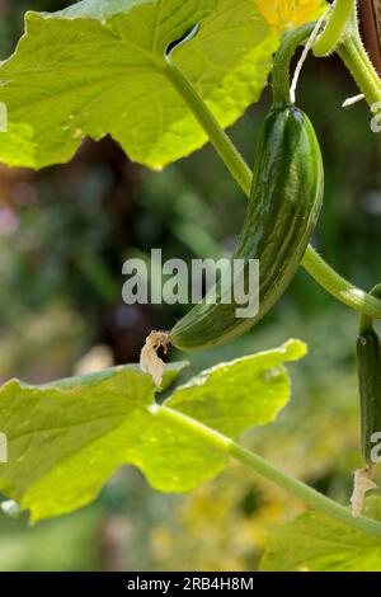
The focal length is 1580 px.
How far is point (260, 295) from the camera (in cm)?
68.8
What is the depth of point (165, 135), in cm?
97.1
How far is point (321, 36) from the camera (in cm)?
72.7
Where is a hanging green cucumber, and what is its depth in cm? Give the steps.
Pixel: (267, 216)
Edge pixels: (224, 343), (310, 26)
Apparent span = sqrt((310 - 224)^2 + (343 - 26)^2) = 328 px
Real span ≈ 14.5 cm
Depth = focal length * real span / apparent span = 1580 * 14.5 / 328 = 69.8 cm
